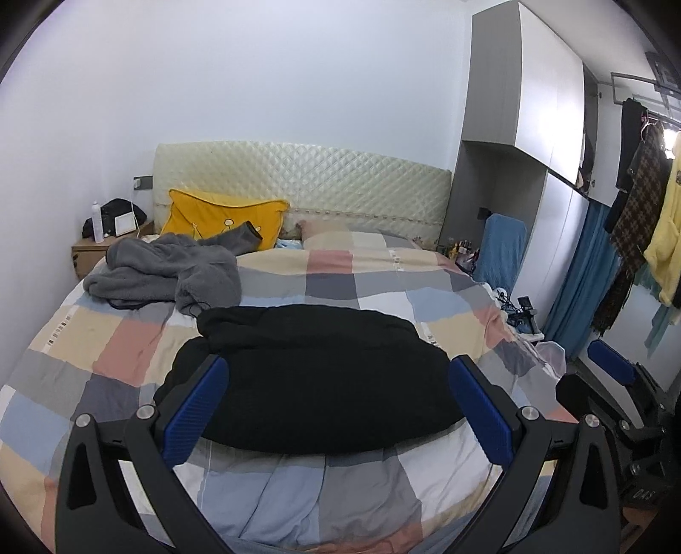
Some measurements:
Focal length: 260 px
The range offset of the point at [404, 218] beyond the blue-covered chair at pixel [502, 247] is 261 millimeters.
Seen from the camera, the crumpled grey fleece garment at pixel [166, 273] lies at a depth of 724 millimeters.
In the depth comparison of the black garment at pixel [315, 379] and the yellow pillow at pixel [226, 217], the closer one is the black garment.
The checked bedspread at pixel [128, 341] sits 520 millimeters from the camera.
